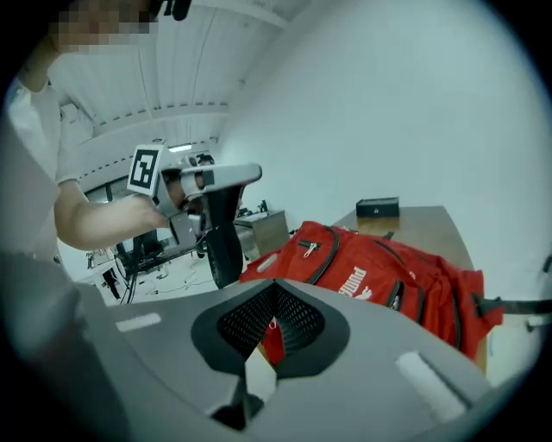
- What is the distance between the camera and the point at (367, 211)? (Unit: cm) Digits only.
= 65.3
- Need depth of the point at (389, 281) from the camera. (Unit: cm) Digits only.
= 15.7
- Between the point at (279, 116) and the backpack at (379, 277), what's closest to the camera?
= backpack at (379, 277)
- How far off is the point at (222, 104) from whoever took this picture? (Unit: cm) Digits only.
= 194.2
- Please verify whether the lens is less than 300 cm from the point at (195, 112). Reply YES or NO.
= YES
- Give the depth of the point at (231, 143) relative to the camera. (Unit: cm) Digits only.
= 238.1
- Work out how far the point at (319, 158) is from the camera's viewpoint. (Unit: cm) Digits only.
= 103.3
